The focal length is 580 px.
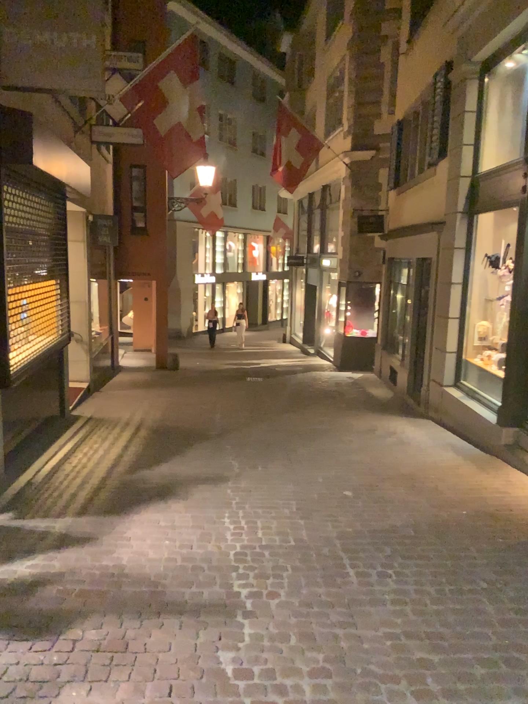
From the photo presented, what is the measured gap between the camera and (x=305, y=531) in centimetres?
409

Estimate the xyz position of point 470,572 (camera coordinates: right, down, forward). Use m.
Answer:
(1.24, 1.36, 3.50)

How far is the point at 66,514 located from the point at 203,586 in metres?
1.48

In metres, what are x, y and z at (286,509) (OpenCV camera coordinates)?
(0.18, 1.26, 4.50)

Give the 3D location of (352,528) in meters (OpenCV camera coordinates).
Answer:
(0.63, 1.31, 4.16)

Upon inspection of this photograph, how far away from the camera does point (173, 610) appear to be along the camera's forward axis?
2.96 m

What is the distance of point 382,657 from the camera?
264cm

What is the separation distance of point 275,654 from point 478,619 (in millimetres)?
1104

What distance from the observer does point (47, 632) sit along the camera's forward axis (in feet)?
8.96

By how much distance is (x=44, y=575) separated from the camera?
329 cm

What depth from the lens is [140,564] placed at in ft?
11.4

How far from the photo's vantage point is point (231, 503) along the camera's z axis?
4.57 meters

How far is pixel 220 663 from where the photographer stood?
8.41 feet

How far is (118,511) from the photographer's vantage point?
431 centimetres
